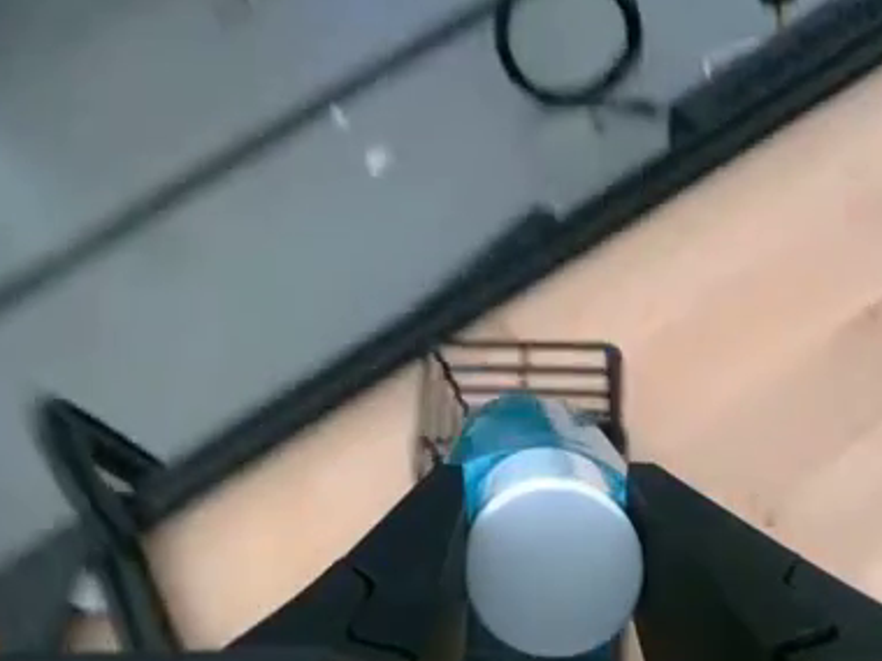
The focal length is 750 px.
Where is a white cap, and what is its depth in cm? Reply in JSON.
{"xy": [551, 541], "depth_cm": 8.9}
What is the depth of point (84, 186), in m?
1.733
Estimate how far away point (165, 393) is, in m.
1.450
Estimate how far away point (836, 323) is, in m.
0.369
